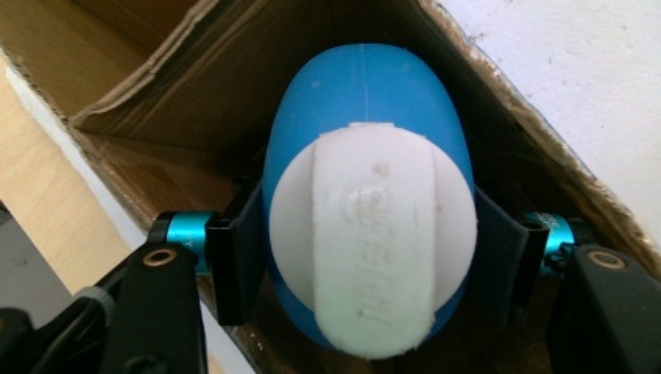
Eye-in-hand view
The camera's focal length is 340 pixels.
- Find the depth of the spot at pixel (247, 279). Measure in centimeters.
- 8.2 centimeters
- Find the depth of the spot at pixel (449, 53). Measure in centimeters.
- 9.5 centimeters
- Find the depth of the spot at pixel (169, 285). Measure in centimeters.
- 6.2 centimeters
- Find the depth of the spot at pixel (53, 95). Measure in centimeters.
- 9.8 centimeters
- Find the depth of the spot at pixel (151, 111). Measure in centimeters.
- 10.9 centimeters
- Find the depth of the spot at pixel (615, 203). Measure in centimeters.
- 8.1 centimeters
